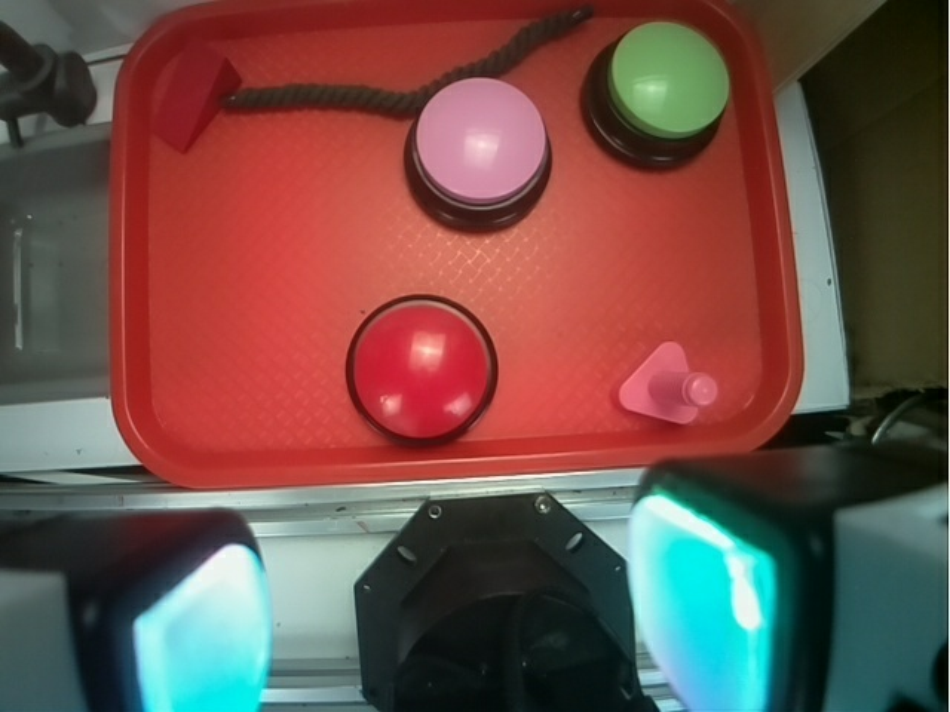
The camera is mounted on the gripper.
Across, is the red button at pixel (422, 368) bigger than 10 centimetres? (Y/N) N
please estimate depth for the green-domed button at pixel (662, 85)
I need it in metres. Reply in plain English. Along the camera's viewing axis, the green-domed button at pixel (662, 85) is 0.266 metres out.
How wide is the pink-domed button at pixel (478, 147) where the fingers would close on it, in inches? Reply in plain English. The estimated width of the pink-domed button at pixel (478, 147) is 2.9 inches.
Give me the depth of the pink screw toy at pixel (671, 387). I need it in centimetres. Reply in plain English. From the viewpoint of this photo, the pink screw toy at pixel (671, 387) is 26.5 centimetres away.
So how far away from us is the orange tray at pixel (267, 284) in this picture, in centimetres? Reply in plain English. Looking through the camera, the orange tray at pixel (267, 284) is about 29.1 centimetres away.
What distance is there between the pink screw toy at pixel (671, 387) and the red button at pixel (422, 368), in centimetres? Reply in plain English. As the crow flies, the pink screw toy at pixel (671, 387) to the red button at pixel (422, 368) is 13.6 centimetres.
